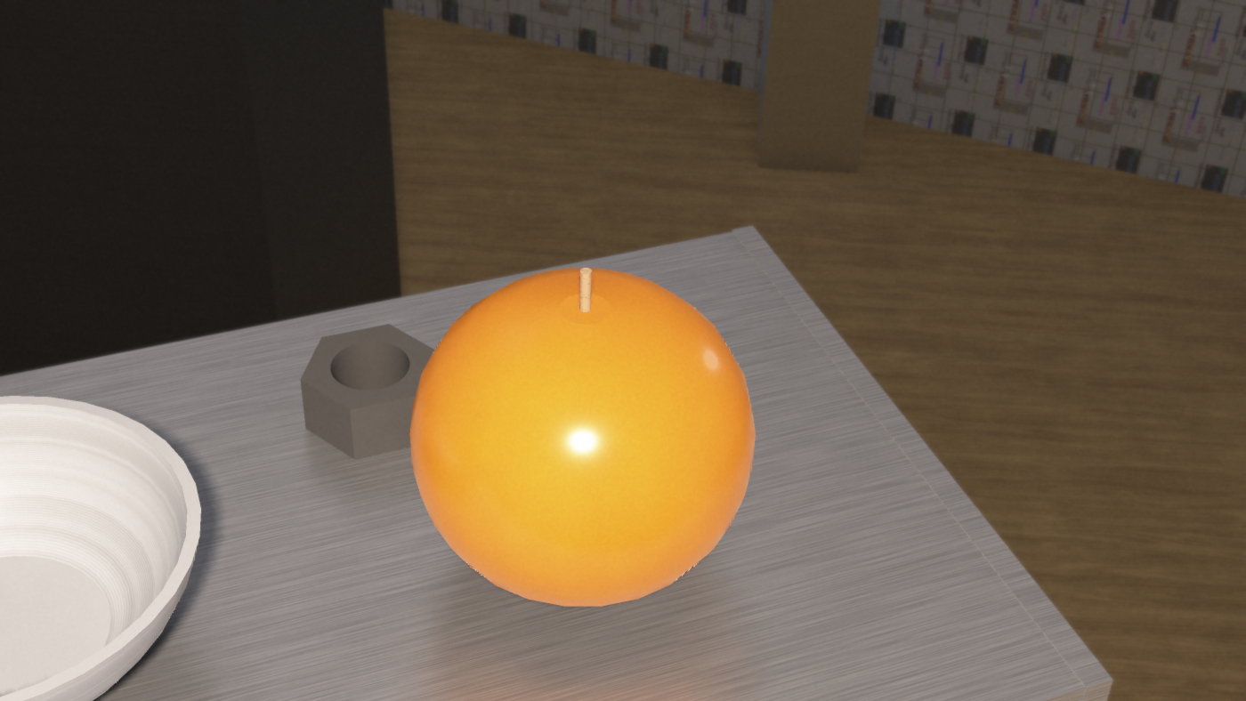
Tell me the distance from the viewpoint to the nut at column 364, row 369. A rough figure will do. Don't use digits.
forty-six centimetres
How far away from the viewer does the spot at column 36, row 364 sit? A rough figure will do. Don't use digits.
one hundred fifty-nine centimetres
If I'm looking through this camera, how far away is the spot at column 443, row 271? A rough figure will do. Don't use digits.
two hundred ninety centimetres
